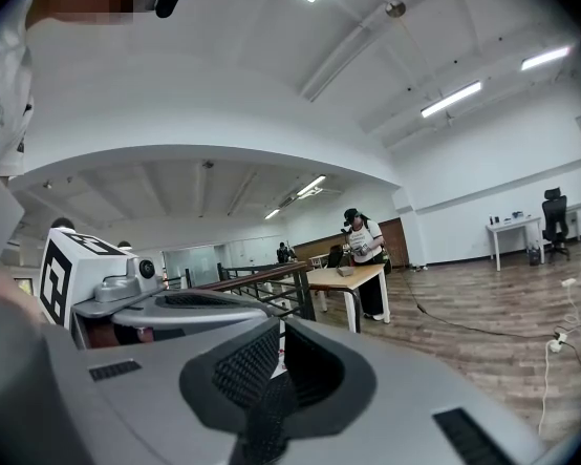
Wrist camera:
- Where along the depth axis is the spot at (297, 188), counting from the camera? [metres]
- 5.350 metres
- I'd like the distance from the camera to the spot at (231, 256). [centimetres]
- 589.7 centimetres
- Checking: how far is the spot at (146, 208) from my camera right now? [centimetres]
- 450.0 centimetres
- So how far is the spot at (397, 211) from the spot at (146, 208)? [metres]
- 8.175 metres
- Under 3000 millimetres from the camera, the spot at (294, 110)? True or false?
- true
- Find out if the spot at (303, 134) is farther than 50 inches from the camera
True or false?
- true
